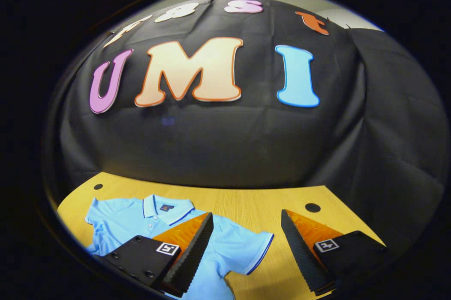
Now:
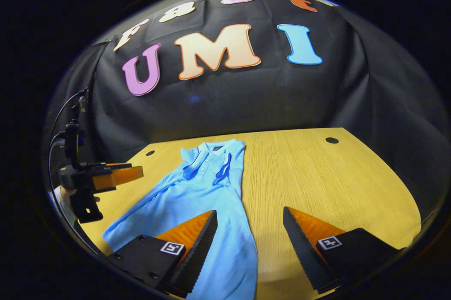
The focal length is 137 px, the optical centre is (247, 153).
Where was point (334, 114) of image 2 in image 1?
[316, 170]
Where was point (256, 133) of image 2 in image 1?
[219, 191]
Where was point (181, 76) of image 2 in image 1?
[138, 100]
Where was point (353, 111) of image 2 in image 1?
[337, 165]
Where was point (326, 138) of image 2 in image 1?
[306, 205]
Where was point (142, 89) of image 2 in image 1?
[98, 106]
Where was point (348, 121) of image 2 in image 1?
[330, 177]
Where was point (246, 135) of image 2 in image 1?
[208, 191]
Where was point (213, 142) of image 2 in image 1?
[163, 196]
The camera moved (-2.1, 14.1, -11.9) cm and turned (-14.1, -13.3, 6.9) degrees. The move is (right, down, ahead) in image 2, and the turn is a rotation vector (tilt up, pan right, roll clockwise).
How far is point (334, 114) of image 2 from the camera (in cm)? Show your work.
In image 1: (316, 170)
Lens distortion: too large to triangulate
Depth ≈ 58.4 cm
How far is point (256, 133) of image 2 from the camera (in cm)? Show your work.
In image 1: (219, 191)
Lens distortion: too large to triangulate
Depth ≈ 61.7 cm
